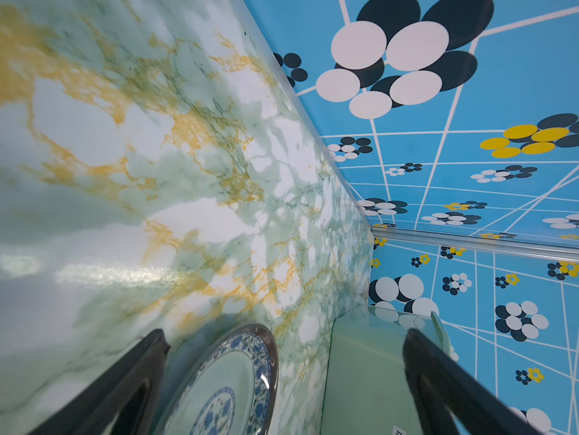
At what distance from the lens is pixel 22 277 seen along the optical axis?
0.094 metres

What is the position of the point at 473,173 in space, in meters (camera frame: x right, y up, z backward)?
(0.337, 0.077, -0.451)

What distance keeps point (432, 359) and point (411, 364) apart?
0.015m

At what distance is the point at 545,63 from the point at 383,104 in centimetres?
15.1

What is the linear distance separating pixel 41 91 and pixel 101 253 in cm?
6.8

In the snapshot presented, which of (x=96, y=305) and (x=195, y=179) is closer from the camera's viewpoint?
(x=96, y=305)

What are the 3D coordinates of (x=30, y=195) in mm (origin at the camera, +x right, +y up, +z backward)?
(-102, 8, -93)

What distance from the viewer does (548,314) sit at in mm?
720

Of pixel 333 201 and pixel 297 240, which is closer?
pixel 297 240

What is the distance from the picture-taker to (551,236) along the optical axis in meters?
0.676

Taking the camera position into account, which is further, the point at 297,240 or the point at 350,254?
the point at 350,254

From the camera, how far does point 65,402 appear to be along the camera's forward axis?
113 mm

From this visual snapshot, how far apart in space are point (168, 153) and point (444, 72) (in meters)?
0.291

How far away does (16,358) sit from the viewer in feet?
0.316

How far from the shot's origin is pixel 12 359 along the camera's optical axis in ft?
0.313

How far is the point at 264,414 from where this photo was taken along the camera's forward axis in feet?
0.830

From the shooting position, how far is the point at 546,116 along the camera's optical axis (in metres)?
0.295
